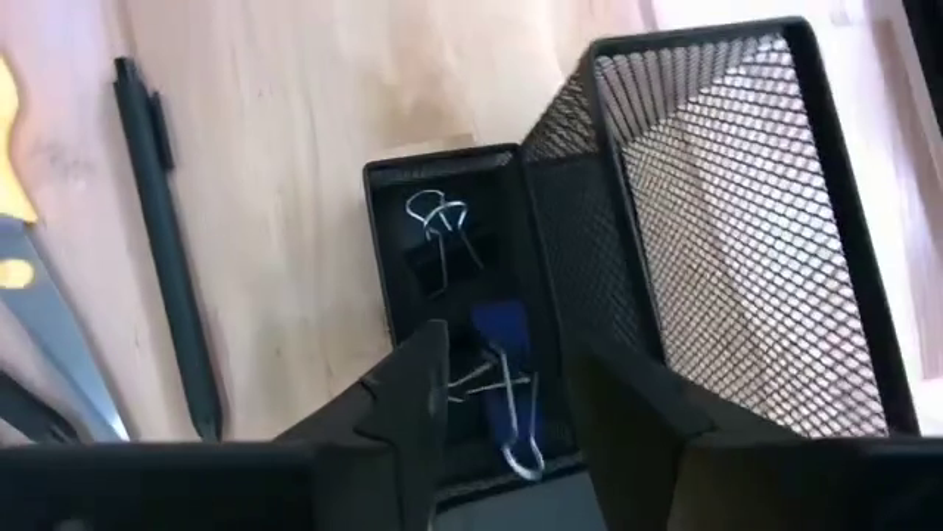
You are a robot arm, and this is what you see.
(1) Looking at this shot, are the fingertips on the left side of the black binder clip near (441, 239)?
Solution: no
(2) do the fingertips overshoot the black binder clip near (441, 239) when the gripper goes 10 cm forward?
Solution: yes
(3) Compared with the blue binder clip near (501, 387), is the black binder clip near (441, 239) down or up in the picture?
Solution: up
